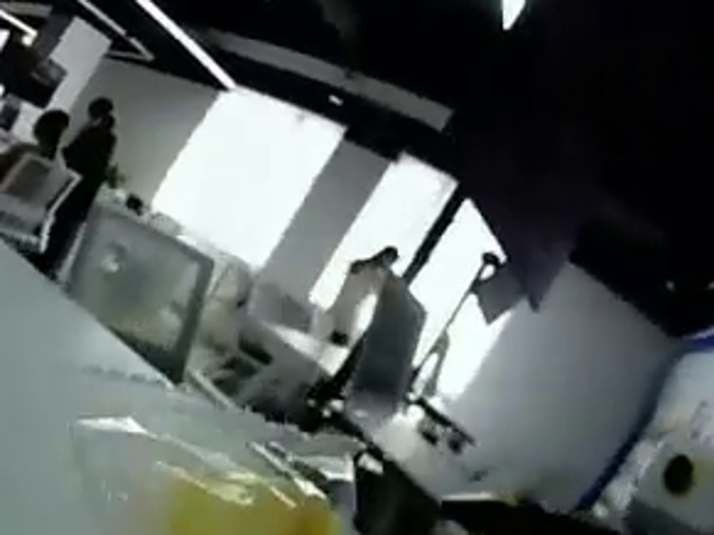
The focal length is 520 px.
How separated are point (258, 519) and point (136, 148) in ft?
14.162

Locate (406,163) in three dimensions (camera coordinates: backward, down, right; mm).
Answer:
(-3426, -694, 344)

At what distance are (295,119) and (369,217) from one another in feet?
3.138

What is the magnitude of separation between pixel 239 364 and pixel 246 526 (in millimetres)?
1799

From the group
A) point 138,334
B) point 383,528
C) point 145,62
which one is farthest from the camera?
point 145,62

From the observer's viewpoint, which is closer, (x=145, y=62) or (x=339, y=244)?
(x=339, y=244)

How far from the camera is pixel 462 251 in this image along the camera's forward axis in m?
2.939

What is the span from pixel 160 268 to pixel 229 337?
690mm

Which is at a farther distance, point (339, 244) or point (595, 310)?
point (339, 244)

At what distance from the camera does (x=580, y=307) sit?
289.3 cm

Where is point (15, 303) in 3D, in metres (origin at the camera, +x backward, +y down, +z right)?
(-0.581, 0.034, -0.447)

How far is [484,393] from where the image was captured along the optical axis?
2.877 metres

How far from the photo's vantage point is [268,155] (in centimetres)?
365.4

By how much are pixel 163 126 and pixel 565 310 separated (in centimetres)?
324.4

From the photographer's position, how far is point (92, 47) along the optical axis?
3968mm

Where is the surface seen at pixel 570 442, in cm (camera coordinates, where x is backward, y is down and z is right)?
(-267.3, 91.7, 126.1)

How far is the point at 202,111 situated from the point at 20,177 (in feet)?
6.694

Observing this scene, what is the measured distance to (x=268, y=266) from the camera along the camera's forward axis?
134.57 inches

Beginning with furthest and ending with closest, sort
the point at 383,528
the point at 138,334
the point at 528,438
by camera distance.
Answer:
the point at 528,438 > the point at 138,334 > the point at 383,528

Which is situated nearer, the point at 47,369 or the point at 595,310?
the point at 47,369

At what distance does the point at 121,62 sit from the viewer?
4.222m

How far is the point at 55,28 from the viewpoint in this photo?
147.37 inches

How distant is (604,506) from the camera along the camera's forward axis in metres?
2.190
